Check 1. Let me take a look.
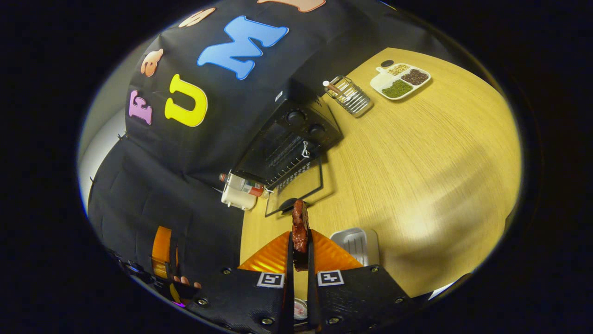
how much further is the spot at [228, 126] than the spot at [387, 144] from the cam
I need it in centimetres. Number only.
44.7

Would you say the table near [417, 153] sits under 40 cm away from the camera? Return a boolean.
True

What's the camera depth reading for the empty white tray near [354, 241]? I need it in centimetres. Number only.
21.2

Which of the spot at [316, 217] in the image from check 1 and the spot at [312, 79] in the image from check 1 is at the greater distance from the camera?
spot at [312, 79] in the image from check 1

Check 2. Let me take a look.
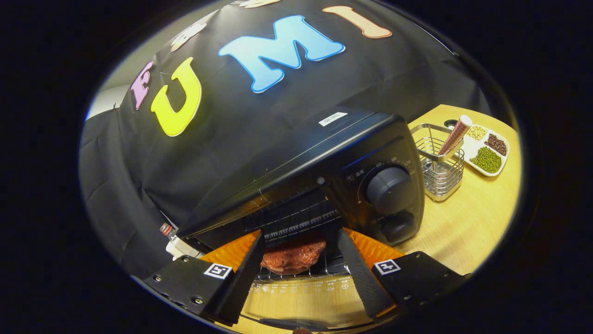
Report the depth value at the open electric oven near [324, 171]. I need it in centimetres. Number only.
9.1

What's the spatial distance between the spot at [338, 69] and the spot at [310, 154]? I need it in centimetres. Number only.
41.1

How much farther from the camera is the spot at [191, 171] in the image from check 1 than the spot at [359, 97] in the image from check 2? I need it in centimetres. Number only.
53.2

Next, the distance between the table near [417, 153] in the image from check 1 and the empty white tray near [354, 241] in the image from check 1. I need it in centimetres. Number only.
19.9

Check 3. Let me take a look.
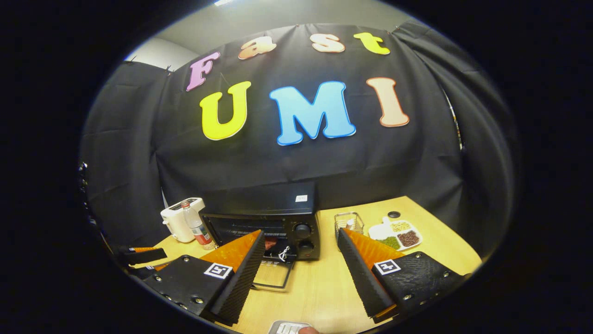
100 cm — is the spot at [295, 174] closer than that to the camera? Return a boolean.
True

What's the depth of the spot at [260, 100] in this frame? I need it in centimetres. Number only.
61.9

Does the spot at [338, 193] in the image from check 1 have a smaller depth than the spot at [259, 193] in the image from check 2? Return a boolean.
False

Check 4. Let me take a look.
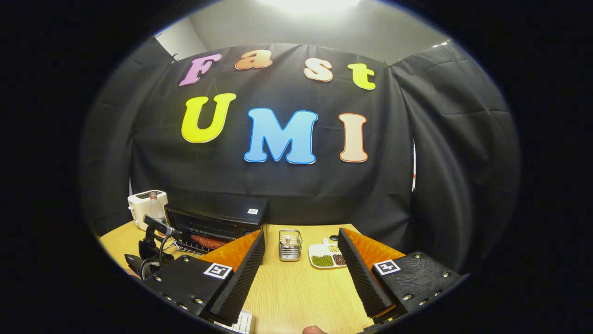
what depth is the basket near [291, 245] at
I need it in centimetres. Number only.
41.8

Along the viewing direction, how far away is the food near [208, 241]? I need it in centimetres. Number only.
34.4

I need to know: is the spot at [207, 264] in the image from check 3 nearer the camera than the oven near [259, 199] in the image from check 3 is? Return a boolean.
True

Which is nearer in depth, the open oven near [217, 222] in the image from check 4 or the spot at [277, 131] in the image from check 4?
open oven near [217, 222] in the image from check 4

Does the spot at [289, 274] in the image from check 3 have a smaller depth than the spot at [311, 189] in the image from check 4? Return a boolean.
True

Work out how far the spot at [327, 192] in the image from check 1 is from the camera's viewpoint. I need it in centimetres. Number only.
34.2

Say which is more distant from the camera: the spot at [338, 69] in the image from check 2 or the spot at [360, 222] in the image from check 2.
spot at [338, 69] in the image from check 2

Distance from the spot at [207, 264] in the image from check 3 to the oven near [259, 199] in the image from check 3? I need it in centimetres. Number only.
35.4

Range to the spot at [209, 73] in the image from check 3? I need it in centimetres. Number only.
60.9

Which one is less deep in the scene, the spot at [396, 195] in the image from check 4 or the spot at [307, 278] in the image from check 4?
spot at [307, 278] in the image from check 4

